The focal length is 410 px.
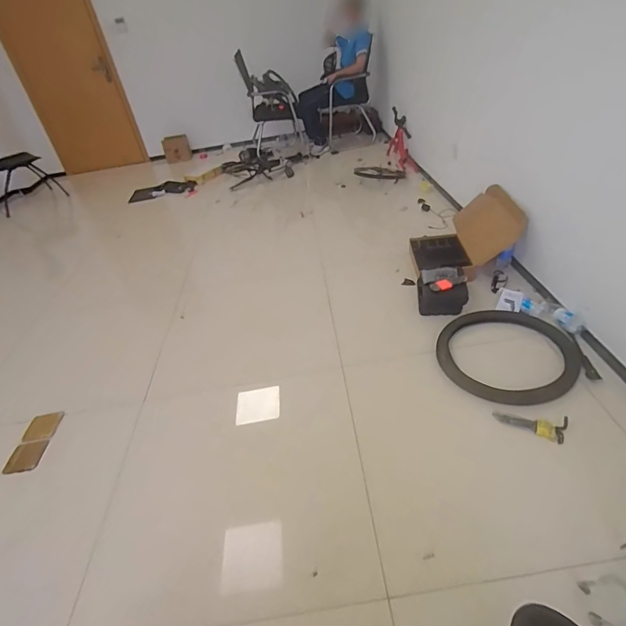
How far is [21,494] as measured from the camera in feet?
4.69

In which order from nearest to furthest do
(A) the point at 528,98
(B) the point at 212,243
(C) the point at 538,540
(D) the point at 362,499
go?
(C) the point at 538,540 → (D) the point at 362,499 → (A) the point at 528,98 → (B) the point at 212,243

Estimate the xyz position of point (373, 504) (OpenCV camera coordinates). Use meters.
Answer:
(0.174, 0.543, 1.173)

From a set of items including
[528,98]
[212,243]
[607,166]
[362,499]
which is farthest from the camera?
[212,243]

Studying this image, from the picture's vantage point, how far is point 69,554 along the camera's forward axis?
4.161 ft

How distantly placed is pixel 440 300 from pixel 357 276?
529 mm

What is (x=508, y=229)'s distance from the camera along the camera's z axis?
1.77 meters

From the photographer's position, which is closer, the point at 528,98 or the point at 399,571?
the point at 399,571

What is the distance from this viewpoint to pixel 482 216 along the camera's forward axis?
195.7 centimetres

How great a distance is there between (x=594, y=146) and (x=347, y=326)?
1204 millimetres

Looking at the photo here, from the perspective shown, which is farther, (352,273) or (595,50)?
(352,273)

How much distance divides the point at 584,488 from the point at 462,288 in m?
0.84

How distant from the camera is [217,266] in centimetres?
238.1

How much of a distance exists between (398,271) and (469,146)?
0.90 m

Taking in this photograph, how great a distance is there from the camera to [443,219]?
244.0 centimetres

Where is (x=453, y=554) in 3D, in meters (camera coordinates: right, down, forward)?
(0.351, 0.601, 1.024)

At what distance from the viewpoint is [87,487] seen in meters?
1.43

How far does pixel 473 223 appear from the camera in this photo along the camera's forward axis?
6.588 feet

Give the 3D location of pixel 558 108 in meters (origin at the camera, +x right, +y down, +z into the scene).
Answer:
(1.040, -0.867, 1.701)

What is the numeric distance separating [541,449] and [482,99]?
72.92 inches

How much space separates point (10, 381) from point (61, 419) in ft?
1.42

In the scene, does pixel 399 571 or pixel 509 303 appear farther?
pixel 509 303

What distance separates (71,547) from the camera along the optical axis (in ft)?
4.23
